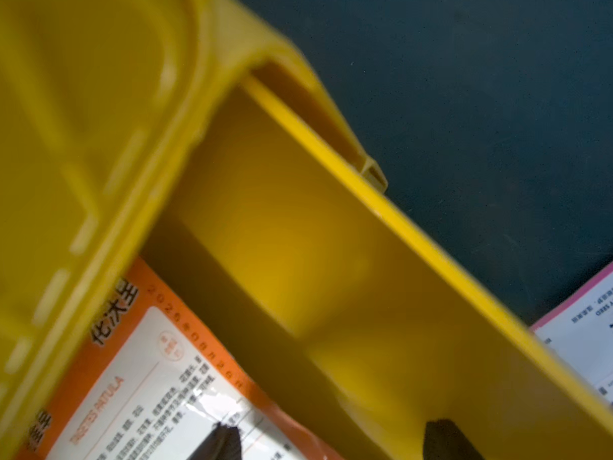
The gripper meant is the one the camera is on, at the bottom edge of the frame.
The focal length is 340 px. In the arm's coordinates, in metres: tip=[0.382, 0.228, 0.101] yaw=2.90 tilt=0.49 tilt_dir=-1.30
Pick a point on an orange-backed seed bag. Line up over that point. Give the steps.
Orange-backed seed bag: pixel (155, 382)
Spot straight below the gripper: (343, 453)
Offset right in the image: about -0.058 m
Offset up in the image: about 0.014 m
Image right, in the arm's axes = (cos(yaw), sin(yaw)) = (cos(2.90), sin(2.90)) = (-0.971, 0.239)
Image up, in the arm's axes = (-sin(yaw), cos(yaw)) = (-0.239, -0.971)
Move = offset right * image right + offset up * image up = -0.058 * (-0.971, 0.239) + 0.014 * (-0.239, -0.971) = (0.053, -0.027) m
Target = tip + move = (0.382, 0.228) + (0.053, -0.027) = (0.435, 0.201) m
Distance to move = sqrt(0.053^2 + (-0.027)^2) = 0.059 m
Lined up already (within 0.02 m)? 0.059 >= 0.02, so no
